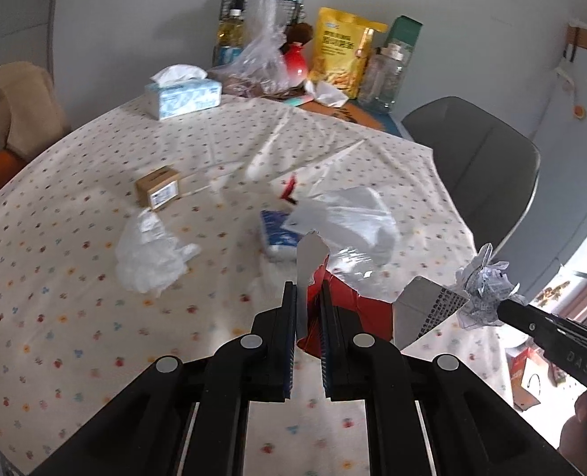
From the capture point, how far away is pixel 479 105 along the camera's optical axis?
830mm

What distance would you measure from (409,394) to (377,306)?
0.225ft

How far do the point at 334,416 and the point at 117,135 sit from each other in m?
0.482

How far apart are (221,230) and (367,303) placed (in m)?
0.180

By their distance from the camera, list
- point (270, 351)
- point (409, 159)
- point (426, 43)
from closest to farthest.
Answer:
point (270, 351), point (409, 159), point (426, 43)

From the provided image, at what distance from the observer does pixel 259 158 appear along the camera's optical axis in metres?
0.377

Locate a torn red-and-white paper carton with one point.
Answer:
(351, 305)

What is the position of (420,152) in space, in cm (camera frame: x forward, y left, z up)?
(55.5, -29.0, 19.3)

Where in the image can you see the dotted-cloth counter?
(60,256)

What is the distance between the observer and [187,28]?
81.3 cm

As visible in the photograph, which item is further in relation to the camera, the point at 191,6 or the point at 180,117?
the point at 191,6

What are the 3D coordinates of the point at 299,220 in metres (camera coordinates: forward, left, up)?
(0.235, -0.005, 0.015)

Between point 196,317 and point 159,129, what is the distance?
0.353 metres

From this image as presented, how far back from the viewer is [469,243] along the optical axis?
336 mm

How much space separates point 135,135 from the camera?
373 mm

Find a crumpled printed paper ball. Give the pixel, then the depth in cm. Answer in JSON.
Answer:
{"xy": [485, 291], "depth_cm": 17.8}

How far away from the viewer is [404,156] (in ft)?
1.690

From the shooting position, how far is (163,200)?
26.4 centimetres

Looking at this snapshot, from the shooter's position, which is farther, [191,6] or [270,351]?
[191,6]

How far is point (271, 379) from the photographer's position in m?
0.065
